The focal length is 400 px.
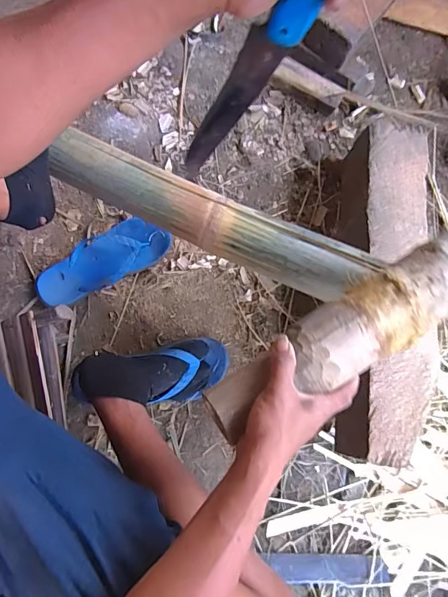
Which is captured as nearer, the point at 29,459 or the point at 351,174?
the point at 29,459

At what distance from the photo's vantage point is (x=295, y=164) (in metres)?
0.889

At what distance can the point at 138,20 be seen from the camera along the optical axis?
0.760ft

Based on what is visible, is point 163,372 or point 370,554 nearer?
point 163,372

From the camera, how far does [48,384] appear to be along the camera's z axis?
560 millimetres

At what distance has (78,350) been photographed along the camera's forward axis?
72.6 centimetres

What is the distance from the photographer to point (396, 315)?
0.457 m

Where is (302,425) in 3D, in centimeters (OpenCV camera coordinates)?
(7.0, 12.0, 40.1)

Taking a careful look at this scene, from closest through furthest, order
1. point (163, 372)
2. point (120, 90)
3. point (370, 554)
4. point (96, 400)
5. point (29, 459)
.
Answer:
1. point (29, 459)
2. point (96, 400)
3. point (163, 372)
4. point (370, 554)
5. point (120, 90)

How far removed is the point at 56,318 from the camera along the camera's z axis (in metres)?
0.564

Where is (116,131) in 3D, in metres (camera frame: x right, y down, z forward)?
(-0.242, -0.363, 0.830)

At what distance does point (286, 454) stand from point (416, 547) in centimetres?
52.5

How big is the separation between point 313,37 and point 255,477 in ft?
2.926

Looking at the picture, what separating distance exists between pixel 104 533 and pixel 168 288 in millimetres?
465

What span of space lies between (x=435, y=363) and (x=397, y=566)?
1.217 ft

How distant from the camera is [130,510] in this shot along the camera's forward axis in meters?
0.415

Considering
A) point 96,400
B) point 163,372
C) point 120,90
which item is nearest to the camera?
point 96,400

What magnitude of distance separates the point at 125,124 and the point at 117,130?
21 mm

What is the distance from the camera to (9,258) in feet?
2.428

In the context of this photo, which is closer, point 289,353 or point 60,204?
point 289,353

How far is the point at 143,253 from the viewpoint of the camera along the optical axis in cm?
75.9

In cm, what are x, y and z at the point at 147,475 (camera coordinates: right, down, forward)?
(-10.3, 22.0, 50.3)

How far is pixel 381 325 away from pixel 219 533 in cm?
26.3
